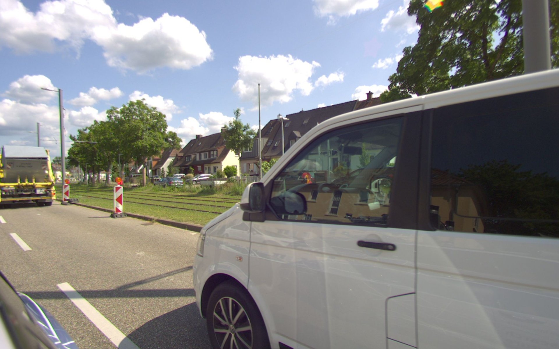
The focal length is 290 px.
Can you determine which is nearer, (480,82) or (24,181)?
(480,82)

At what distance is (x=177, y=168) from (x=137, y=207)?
161 feet

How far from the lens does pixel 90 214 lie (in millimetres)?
12547

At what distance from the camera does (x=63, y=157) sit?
2384 cm

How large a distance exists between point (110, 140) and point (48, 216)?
119ft

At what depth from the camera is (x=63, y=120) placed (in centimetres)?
2401

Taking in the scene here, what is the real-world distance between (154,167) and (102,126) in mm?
33912

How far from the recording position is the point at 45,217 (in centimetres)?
1192

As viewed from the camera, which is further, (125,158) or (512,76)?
(125,158)

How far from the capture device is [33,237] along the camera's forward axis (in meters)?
7.54

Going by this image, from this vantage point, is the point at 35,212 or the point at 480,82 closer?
the point at 480,82

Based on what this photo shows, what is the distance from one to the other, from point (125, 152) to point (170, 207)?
33.1m

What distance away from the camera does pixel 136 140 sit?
39.1 meters

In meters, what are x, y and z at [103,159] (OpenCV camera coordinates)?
(-33.09, -2.57, 55.92)

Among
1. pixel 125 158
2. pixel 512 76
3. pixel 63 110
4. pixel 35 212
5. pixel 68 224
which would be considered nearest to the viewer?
pixel 512 76

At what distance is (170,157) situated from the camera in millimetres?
71576

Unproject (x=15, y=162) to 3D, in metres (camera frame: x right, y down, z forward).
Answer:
(-12.96, -0.52, 14.50)

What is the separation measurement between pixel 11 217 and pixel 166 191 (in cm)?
1713

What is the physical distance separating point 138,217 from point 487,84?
37.2 feet

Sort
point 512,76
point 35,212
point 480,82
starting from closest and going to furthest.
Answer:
point 512,76
point 480,82
point 35,212

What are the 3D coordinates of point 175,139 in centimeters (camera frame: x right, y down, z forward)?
(-1286, -427, 3770)

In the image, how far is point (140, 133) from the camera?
3491 centimetres

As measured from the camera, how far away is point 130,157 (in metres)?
46.2
